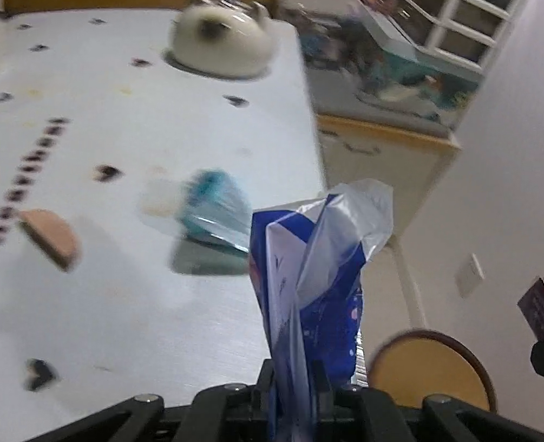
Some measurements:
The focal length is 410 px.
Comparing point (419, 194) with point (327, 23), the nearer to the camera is point (327, 23).
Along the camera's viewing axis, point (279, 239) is 13.5 centimetres out.
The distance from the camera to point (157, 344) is 30.2 centimetres.
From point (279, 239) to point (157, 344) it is 21.2 centimetres.
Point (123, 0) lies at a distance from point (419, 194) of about 130.9 centimetres.
